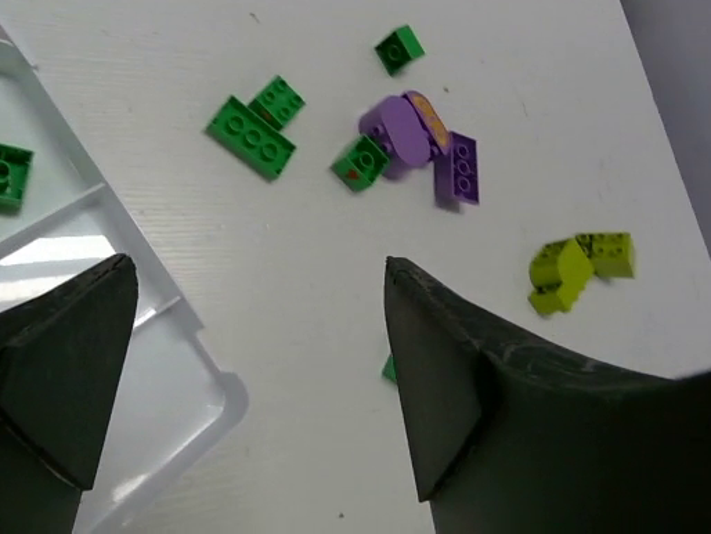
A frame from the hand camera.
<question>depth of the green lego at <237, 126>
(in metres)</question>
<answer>That's 0.401 m.</answer>
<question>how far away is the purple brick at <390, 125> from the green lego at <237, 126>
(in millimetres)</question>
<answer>About 127 mm apart.</answer>
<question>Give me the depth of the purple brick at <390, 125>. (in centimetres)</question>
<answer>Estimated at 43.9 cm.</answer>
